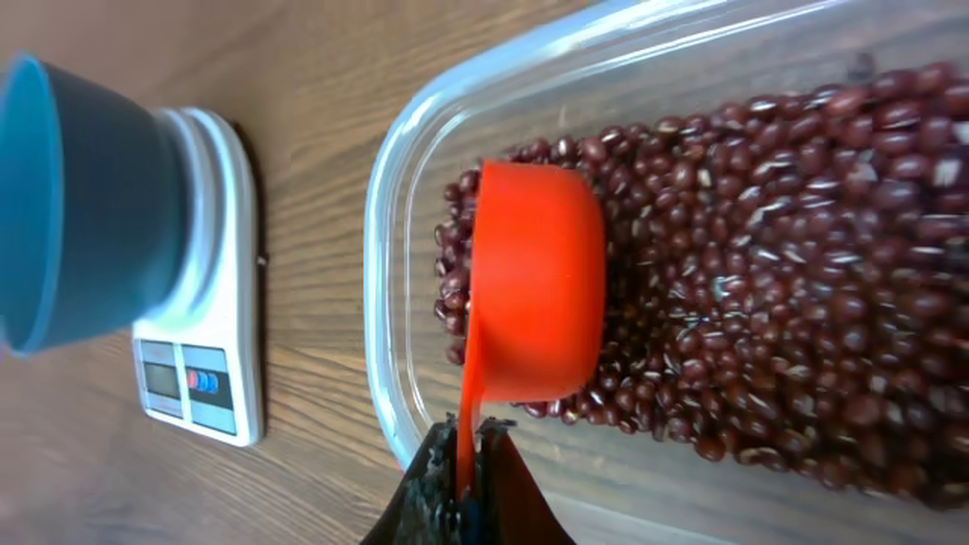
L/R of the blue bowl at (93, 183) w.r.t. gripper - left
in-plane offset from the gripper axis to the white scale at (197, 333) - left 7 inches / down 4 inches
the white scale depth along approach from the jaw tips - 8 inches
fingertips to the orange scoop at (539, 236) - 2 inches
